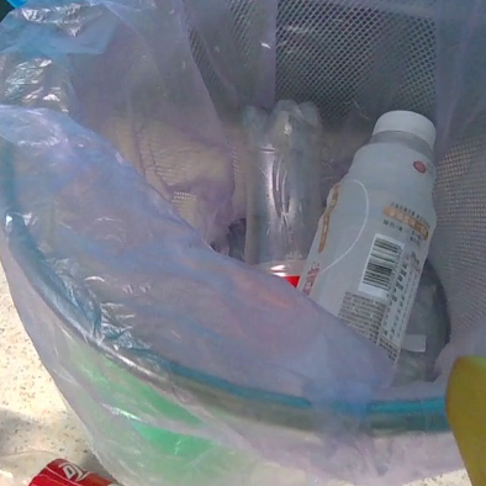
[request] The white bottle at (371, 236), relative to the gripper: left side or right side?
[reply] Right
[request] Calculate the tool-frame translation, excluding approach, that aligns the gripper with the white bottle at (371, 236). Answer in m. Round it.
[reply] 0.09 m to the right, 0.07 m down
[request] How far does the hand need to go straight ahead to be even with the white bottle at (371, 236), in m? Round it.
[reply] Around 0.18 m
